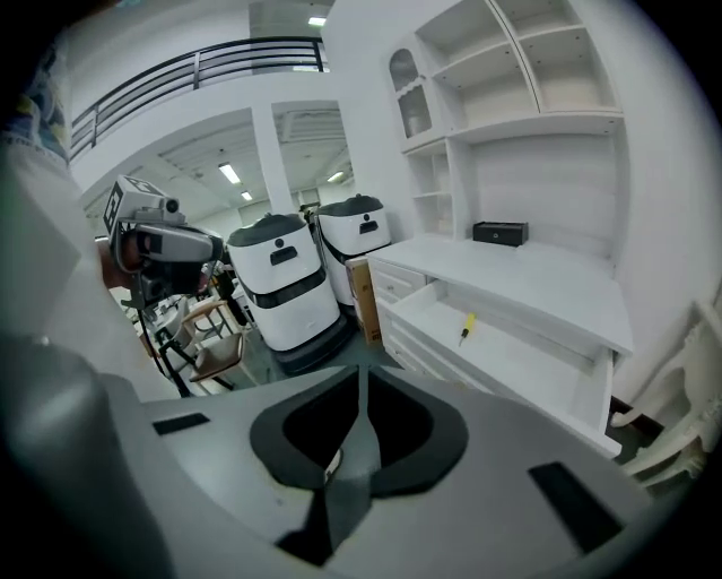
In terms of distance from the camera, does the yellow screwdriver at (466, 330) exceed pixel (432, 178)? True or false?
false

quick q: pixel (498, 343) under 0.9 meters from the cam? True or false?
true

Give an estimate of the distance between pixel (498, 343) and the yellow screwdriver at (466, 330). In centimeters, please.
9.4 centimeters

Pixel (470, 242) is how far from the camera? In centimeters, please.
69.9 centimeters

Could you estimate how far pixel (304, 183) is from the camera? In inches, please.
163.1 inches

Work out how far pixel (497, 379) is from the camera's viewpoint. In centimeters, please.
20.5 centimeters

